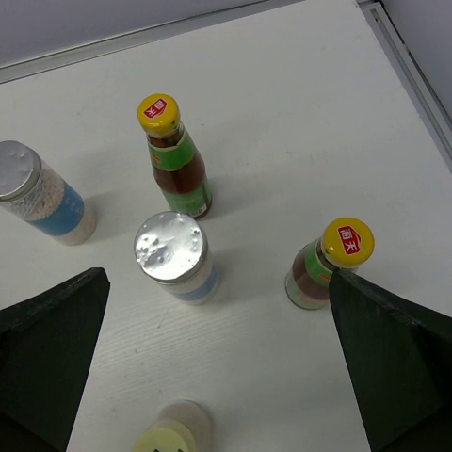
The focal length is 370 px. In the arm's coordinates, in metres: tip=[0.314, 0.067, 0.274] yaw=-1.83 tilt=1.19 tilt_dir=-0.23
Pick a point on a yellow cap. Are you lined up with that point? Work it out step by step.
Yellow cap: pixel (347, 240)
Where the gripper would land if it went straight down: (239, 325)
Offset right in the picture ≈ 0.076 m
Offset up in the picture ≈ 0.040 m
Picture right, in the arm's axes = (cos(yaw), sin(yaw)) = (cos(-1.83), sin(-1.83)) = (-0.256, -0.967)
Picture up, in the arm's axes = (-sin(yaw), cos(yaw)) = (0.967, -0.256)
Move = offset right × picture right + offset up × picture up = 0.076 × (-0.256, -0.967) + 0.040 × (0.967, -0.256) = (0.019, -0.084) m
New position = tip + move = (0.314, 0.067) + (0.019, -0.084) = (0.333, -0.017) m
Distance to move = √(0.019² + (-0.084)²) = 0.086 m
Lined up (within 0.02 m)? 0.086 ≥ 0.02, so no
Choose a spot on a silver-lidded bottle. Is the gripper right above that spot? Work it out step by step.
Silver-lidded bottle: pixel (10, 174)
Where the gripper would land if it went straight down: (239, 325)
Offset right in the picture ≈ -0.194 m
Offset up in the picture ≈ 0.118 m
Picture right, in the arm's axes = (cos(yaw), sin(yaw)) = (cos(-1.83), sin(-1.83)) = (-0.256, -0.967)
Picture up, in the arm's axes = (-sin(yaw), cos(yaw)) = (0.967, -0.256)
Move = offset right × picture right + offset up × picture up = -0.194 × (-0.256, -0.967) + 0.118 × (0.967, -0.256) = (0.164, 0.157) m
New position = tip + move = (0.314, 0.067) + (0.164, 0.157) = (0.478, 0.224) m
Distance to move = √(0.164² + 0.157²) = 0.227 m
Lined up (within 0.02 m)? 0.227 ≥ 0.02, so no
